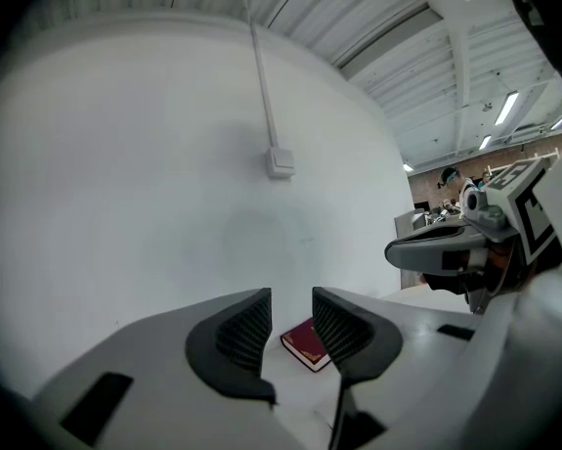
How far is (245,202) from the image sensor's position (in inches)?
15.76

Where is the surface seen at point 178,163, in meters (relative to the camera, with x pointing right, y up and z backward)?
(-0.259, 0.150, -0.314)

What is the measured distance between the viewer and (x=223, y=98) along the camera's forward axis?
1.244 ft

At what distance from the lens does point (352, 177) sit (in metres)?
0.692

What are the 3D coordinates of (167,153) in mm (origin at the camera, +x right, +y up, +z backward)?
(-288, 177, -300)

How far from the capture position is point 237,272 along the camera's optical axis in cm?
37.0

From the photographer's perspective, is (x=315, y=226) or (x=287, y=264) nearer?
(x=287, y=264)

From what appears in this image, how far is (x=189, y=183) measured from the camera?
1.073 ft

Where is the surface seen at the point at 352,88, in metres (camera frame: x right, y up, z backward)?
(0.658, 1.288, -0.980)

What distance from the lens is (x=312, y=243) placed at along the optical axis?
506 millimetres

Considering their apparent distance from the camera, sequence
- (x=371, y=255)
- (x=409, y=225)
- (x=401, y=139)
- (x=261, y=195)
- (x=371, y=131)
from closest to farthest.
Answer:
(x=261, y=195) < (x=371, y=255) < (x=409, y=225) < (x=371, y=131) < (x=401, y=139)

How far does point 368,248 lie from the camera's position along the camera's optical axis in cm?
70.5

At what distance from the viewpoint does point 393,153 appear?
1.238 metres

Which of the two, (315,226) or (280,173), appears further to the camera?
(315,226)

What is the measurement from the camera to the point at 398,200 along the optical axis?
1.073 meters

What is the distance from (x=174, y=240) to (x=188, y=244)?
3.3 centimetres

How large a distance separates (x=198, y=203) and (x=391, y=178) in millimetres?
1396

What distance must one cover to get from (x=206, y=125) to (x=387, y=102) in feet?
7.844

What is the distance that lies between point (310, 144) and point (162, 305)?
2.346 ft

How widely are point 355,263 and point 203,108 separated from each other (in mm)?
837

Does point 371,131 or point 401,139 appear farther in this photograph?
point 401,139

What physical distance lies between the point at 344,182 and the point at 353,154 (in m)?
0.249

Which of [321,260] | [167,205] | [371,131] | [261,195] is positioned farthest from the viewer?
[371,131]
